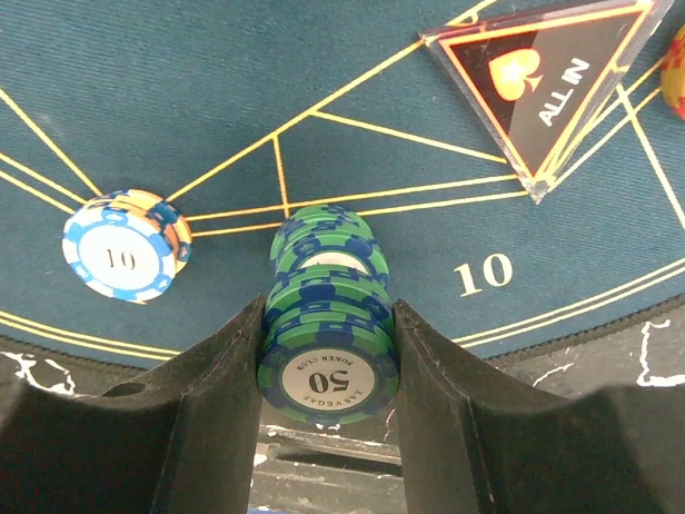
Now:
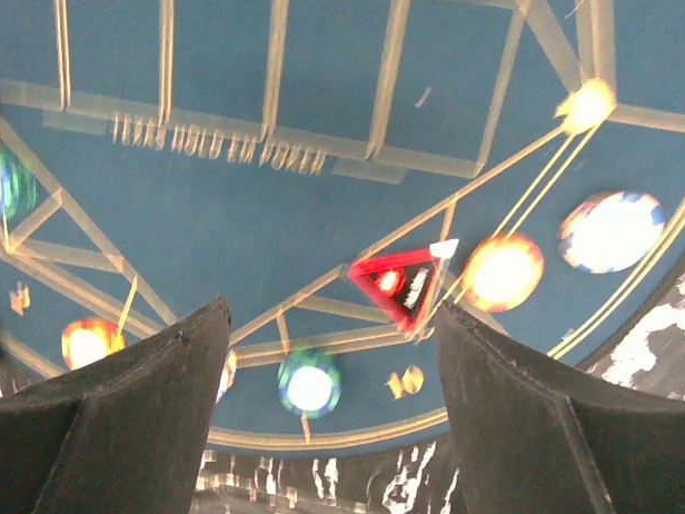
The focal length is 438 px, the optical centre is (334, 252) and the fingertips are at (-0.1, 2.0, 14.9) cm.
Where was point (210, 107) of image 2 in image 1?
out of view
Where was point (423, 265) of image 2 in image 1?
[593, 34]
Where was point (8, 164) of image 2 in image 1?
out of view
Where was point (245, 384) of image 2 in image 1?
[205, 267]
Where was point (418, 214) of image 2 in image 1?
out of view
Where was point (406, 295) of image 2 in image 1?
[549, 95]
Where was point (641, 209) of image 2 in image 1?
out of view
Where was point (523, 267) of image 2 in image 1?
out of view
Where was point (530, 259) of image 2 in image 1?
out of view
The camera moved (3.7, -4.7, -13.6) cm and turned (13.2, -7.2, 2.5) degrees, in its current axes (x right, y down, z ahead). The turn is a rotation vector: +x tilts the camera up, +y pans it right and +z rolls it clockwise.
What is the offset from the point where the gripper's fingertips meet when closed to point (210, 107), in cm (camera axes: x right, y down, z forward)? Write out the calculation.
In image 1: out of view, so can't triangulate
Depth by eye ≈ 25.2 cm
Right of the camera = (x - centre x) × depth / focal length = (210 - 334) × 25.2 / 438 = -7.1 cm
Down from the camera = (y - centre y) × depth / focal length = (107 - 252) × 25.2 / 438 = -8.3 cm
From the fingertips = (right, down, depth) - fingertips = (-7.1, -8.3, 25.2) - (-0.1, 2.0, 14.9) = (-7.0, -10.3, 10.3) cm
Would the fingertips close on that exact spot? no
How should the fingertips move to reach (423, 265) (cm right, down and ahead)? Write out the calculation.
In image 1: (593, 34)
Lens distortion: small
Corrected for the turn = (593, 34) rotated by (-13.2, 7.2, -2.5) degrees = (638, 125)
Parallax in x = 638 - 423 = 215 px
Pixels from centre = 638 - 334 = 304 px
Depth = (focal length × move right - pixels from centre × move ahead) / parallax = (438 × 3.7 - 304 × (-13.6)) / 215 = (1620.6 - (-4134.4)) / 215 = 5755 / 215 = 26.8 cm
Right of the camera = (x - centre x) × depth / focal length = (423 - 334) × 26.8 / 438 = 5.4 cm
Down from the camera = (y - centre y) × depth / focal length = (265 - 252) × 26.8 / 438 = 0.8 cm
From the fingertips = (right, down, depth) - fingertips = (5.4, 0.8, 26.8) - (-0.1, 2.0, 14.9) = (5.5, -1.2, 11.9) cm
Would the fingertips close on that exact spot? no
